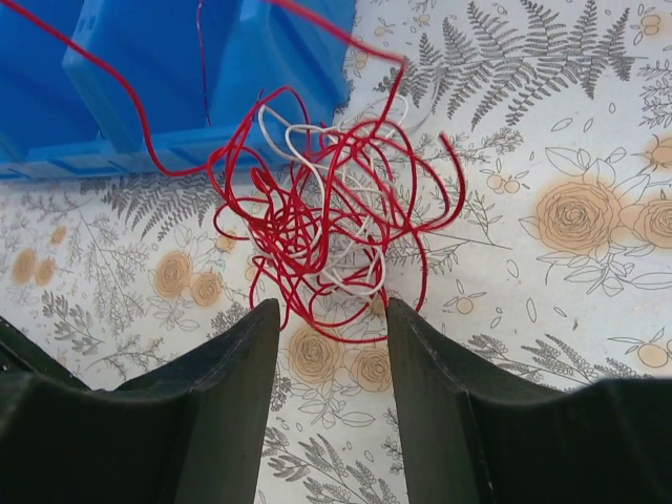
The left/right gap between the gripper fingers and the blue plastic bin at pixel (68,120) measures 267 mm left.
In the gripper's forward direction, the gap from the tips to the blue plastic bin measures 283 mm.
